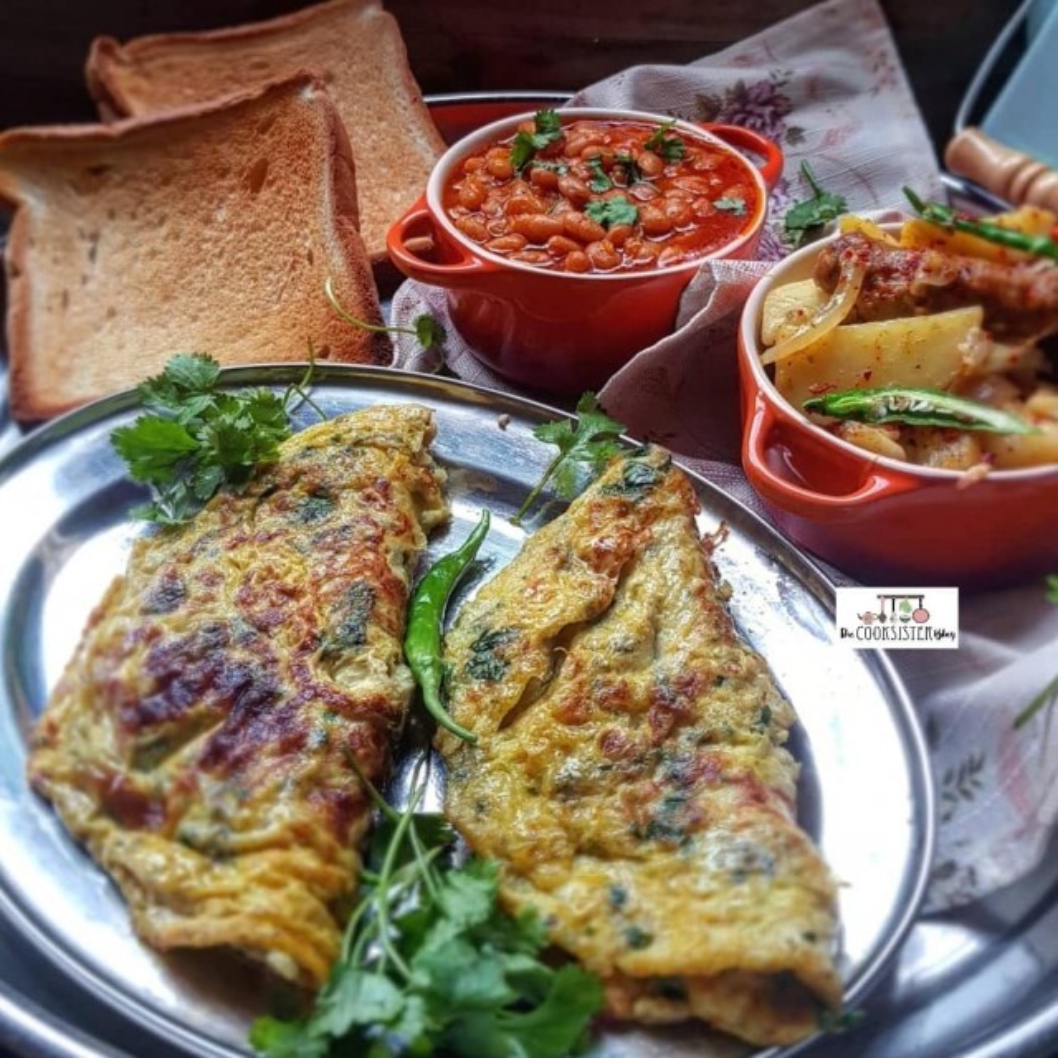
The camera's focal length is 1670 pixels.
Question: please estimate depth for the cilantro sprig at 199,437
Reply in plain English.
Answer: The camera's distance to the cilantro sprig at 199,437 comes out to 46.5 cm.

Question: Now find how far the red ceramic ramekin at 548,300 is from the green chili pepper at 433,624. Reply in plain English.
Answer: The real-world distance between the green chili pepper at 433,624 and the red ceramic ramekin at 548,300 is approximately 11.0 cm.

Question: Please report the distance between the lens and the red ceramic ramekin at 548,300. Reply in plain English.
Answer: The distance from the camera to the red ceramic ramekin at 548,300 is 49.8 cm.

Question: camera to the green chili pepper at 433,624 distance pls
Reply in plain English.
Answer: The green chili pepper at 433,624 sits 45.0 cm from the camera.

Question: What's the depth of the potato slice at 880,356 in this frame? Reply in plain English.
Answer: Looking through the camera, the potato slice at 880,356 is about 38.3 cm away.

